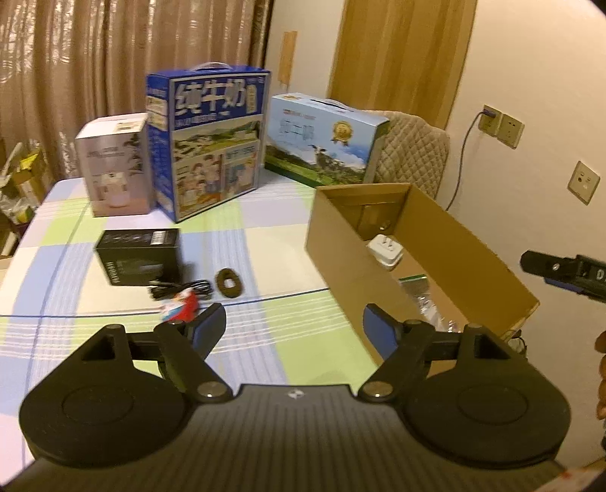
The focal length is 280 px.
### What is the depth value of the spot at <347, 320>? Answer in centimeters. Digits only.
40.0

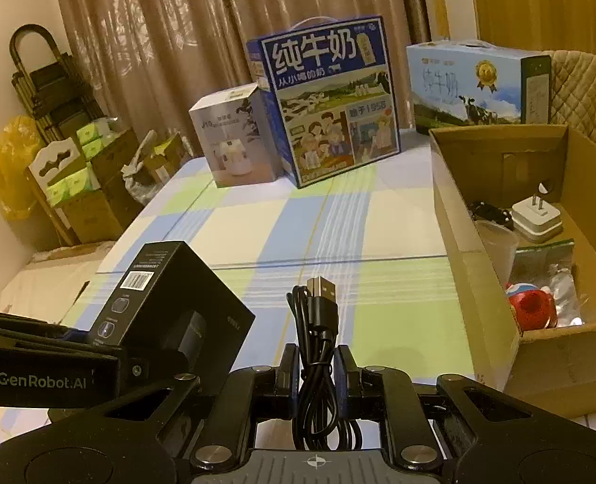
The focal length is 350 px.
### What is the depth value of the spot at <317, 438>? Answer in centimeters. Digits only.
10.9

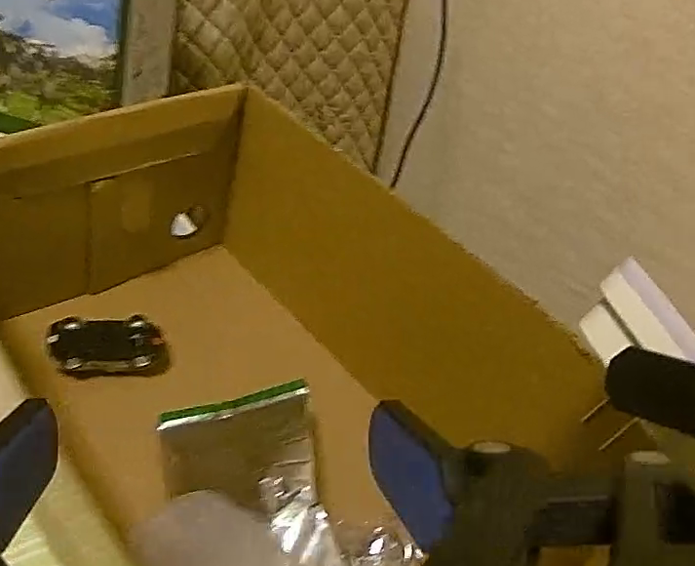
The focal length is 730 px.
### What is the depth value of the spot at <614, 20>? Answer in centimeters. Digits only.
71.0

